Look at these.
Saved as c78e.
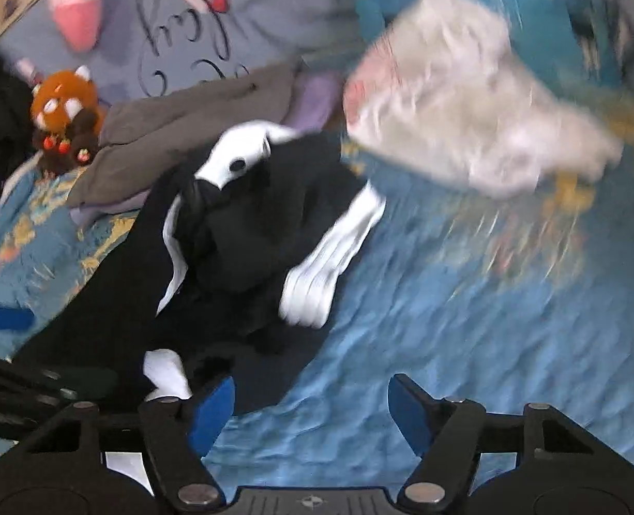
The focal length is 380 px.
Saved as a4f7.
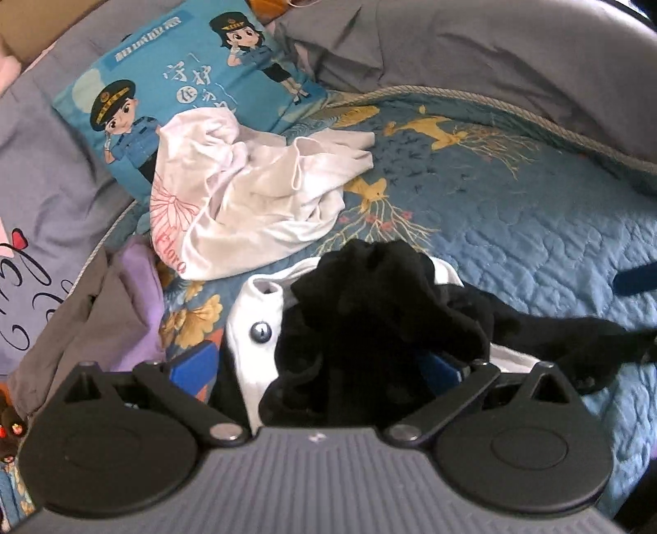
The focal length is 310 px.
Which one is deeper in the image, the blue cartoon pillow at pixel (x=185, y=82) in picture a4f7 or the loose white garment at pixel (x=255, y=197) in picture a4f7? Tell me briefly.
The blue cartoon pillow.
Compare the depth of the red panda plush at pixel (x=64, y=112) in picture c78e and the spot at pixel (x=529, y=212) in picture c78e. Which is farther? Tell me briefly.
The red panda plush at pixel (x=64, y=112) in picture c78e, by depth.
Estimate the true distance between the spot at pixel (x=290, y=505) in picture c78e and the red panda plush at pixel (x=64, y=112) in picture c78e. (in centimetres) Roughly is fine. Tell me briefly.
About 83 centimeters, straight-line.
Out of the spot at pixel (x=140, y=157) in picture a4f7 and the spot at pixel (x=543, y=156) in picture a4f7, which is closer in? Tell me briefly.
It looks like the spot at pixel (x=543, y=156) in picture a4f7 is nearer.
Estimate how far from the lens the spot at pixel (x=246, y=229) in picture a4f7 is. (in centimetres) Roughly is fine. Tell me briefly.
30 centimeters from the camera.
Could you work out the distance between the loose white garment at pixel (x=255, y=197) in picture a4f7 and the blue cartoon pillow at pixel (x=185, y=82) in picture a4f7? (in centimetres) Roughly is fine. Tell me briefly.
Looks like 29 centimeters.
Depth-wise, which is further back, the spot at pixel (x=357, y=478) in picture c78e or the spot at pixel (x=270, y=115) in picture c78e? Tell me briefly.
The spot at pixel (x=270, y=115) in picture c78e, I'd say.
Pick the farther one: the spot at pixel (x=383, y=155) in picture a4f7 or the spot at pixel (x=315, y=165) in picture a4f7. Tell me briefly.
The spot at pixel (x=383, y=155) in picture a4f7 is the farther one.
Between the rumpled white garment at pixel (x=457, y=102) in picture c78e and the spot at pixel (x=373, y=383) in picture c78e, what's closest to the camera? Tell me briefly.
Going with the spot at pixel (x=373, y=383) in picture c78e.
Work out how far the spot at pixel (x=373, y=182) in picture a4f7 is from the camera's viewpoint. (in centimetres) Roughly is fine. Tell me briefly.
31 centimeters, roughly.
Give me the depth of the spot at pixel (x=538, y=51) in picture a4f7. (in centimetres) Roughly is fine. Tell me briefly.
20 centimeters.
